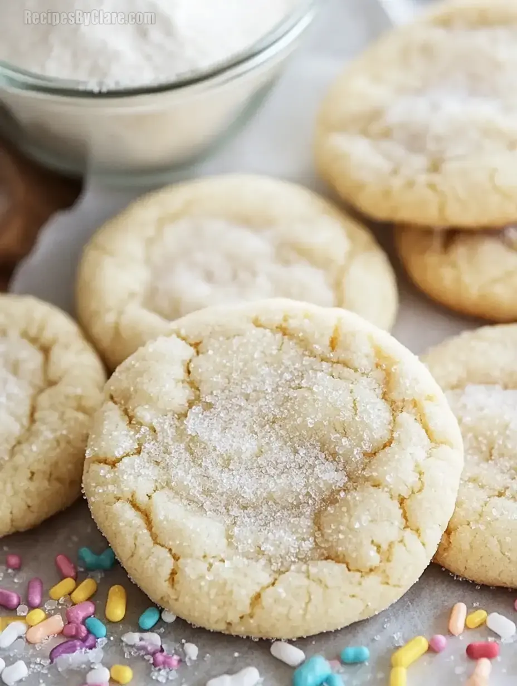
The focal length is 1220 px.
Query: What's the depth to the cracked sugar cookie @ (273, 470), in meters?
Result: 0.243 m
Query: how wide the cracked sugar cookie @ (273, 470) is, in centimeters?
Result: 7.4 cm
